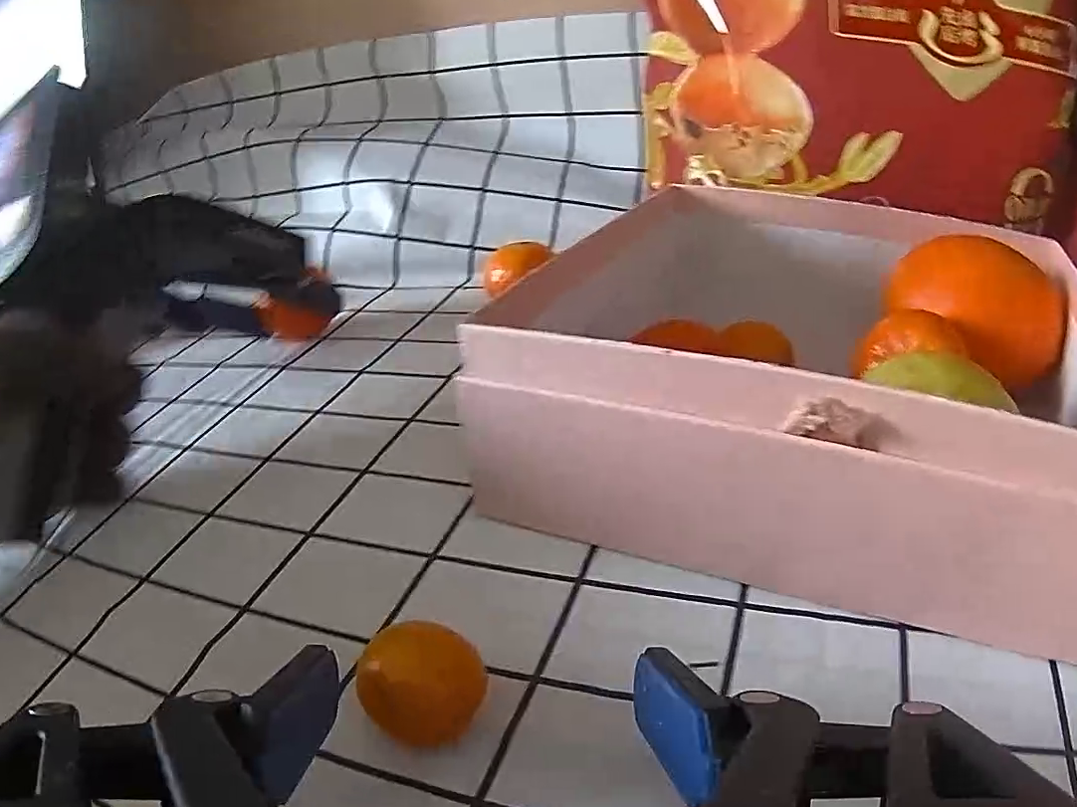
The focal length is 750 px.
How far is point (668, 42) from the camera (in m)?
0.333
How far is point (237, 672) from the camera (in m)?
0.196
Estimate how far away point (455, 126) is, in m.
0.466
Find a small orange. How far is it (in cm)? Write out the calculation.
Pixel: (419, 682)
Edges: (364, 651), (476, 716)
Size in the image = sqrt((476 - 364)^2 + (716 - 651)^2) = 129 px
Physical size ≈ 3.0 cm
Depth = focal length * physical size / size in the image = 750 * 3.0 / 129 = 17.4 cm
